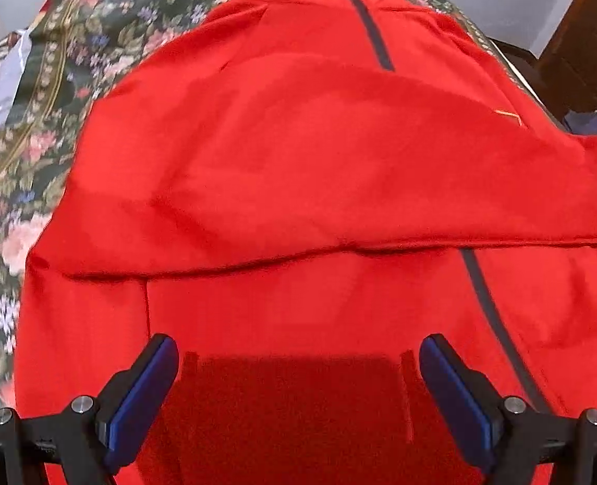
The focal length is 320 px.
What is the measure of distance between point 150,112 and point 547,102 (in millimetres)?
1962

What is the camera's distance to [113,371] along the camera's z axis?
0.14 m

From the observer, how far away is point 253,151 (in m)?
0.19

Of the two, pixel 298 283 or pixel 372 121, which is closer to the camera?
pixel 298 283

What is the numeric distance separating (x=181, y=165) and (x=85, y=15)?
1.127 ft

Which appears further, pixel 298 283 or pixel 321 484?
pixel 298 283

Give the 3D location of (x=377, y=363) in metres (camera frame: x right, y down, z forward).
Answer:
(0.036, 0.055, 0.136)

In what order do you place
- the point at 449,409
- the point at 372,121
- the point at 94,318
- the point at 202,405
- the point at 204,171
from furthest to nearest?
the point at 372,121 → the point at 204,171 → the point at 94,318 → the point at 202,405 → the point at 449,409

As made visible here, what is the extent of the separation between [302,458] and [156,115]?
0.25 metres

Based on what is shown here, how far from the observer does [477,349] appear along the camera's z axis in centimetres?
13.8

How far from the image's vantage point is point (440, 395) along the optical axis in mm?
86

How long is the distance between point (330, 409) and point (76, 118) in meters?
0.36

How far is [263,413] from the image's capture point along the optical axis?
124 millimetres

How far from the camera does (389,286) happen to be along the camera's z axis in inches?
6.15

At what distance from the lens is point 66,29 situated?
0.897ft

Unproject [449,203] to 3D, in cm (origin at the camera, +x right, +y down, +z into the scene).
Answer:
(9.3, -2.5, 18.3)

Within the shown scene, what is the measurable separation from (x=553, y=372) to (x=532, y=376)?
0.049ft

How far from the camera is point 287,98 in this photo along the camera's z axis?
0.20 meters

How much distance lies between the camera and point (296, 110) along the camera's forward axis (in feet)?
0.66

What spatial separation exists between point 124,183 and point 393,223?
0.17 meters

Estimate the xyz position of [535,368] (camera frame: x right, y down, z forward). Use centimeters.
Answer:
(12.6, 6.5, 12.6)

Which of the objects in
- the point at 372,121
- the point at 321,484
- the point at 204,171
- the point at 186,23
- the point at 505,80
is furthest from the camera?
the point at 186,23
